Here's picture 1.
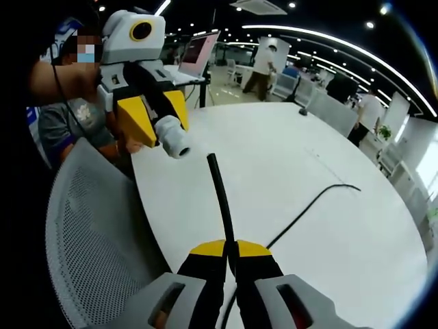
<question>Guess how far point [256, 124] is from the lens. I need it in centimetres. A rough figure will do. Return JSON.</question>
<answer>{"result_cm": 60}</answer>
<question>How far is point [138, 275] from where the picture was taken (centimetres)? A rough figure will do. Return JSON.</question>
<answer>{"result_cm": 16}</answer>
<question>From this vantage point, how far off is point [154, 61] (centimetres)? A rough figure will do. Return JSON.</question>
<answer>{"result_cm": 13}</answer>
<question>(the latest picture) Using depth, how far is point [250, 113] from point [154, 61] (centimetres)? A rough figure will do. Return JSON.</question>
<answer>{"result_cm": 61}</answer>
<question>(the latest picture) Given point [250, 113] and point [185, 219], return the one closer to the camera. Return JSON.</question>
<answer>{"result": "point [185, 219]"}</answer>
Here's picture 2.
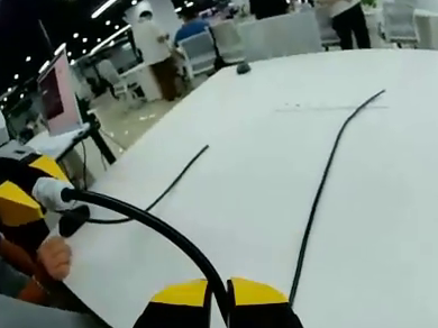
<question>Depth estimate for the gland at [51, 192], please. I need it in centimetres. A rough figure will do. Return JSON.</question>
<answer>{"result_cm": 11}</answer>
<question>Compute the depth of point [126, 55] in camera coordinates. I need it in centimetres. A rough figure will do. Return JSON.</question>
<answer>{"result_cm": 502}</answer>
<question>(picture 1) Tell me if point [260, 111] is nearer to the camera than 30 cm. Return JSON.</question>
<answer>{"result": false}</answer>
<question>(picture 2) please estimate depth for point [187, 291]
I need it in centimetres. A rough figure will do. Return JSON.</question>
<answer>{"result_cm": 9}</answer>
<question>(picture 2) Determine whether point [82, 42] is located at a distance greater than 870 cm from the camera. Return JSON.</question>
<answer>{"result": false}</answer>
